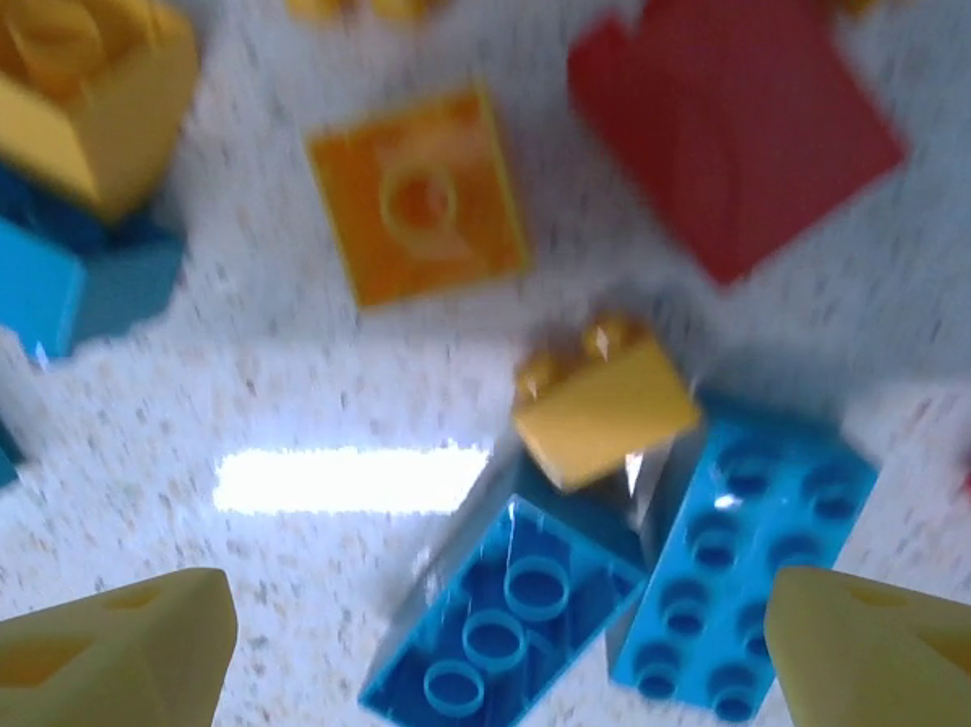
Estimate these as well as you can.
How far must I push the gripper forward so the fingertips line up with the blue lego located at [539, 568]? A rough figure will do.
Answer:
~3 centimetres
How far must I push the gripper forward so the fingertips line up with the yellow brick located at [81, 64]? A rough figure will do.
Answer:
~5 centimetres
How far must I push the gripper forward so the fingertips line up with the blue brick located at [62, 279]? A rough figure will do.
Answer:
~3 centimetres
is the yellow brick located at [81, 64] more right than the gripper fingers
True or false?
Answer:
false
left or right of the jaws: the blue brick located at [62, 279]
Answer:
left
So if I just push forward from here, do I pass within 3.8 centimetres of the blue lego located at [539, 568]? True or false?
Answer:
true
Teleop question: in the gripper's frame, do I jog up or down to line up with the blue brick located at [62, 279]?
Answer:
up
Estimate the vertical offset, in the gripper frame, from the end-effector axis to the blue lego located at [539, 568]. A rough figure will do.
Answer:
2 centimetres down
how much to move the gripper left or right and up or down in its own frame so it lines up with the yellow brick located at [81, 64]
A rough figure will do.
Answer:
7 centimetres left / 7 centimetres up
